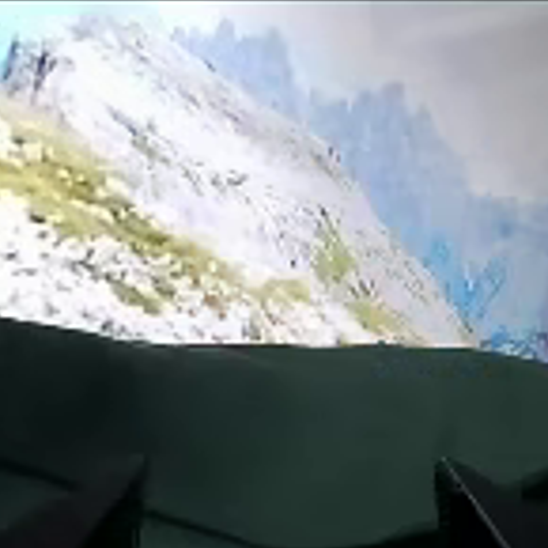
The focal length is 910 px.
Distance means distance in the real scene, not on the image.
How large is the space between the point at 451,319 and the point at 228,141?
0.177 meters

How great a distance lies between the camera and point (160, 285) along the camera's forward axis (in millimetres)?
317

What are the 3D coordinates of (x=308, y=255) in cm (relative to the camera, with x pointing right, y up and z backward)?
(1.4, 0.8, -37.4)

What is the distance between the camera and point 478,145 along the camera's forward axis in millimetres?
464

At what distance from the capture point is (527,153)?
19.79 inches

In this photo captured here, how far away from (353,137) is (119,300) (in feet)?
0.447

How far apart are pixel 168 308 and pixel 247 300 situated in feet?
0.132

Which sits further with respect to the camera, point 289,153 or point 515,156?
point 515,156

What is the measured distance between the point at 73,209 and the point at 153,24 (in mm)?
69

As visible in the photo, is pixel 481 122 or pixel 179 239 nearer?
pixel 179 239

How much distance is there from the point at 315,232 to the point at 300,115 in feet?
0.157

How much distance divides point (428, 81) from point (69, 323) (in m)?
0.222

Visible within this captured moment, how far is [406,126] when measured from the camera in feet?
1.363

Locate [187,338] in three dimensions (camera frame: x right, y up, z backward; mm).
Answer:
(-31, -23, -328)

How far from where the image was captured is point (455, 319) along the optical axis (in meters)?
0.462

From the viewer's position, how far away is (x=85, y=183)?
0.291m

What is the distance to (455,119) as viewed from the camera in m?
0.447

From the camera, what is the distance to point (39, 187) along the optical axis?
0.279 metres

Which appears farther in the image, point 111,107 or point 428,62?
point 428,62

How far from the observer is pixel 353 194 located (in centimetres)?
39.2

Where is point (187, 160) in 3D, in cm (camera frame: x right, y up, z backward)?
(-3.0, 4.0, -32.2)
